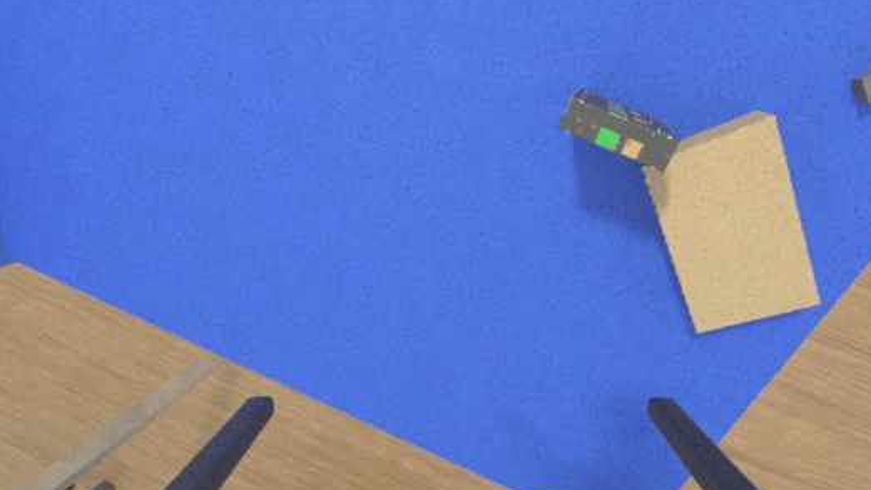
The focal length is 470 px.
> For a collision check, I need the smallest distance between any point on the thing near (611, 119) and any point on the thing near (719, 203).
0.4 inches.
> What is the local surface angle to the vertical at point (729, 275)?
90 deg.
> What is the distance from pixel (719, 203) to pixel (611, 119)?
5.3 inches.
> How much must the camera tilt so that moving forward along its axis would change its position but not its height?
63 deg.
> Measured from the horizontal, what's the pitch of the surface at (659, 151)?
0 deg.
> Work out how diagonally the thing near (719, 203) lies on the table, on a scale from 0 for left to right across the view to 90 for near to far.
63 deg.
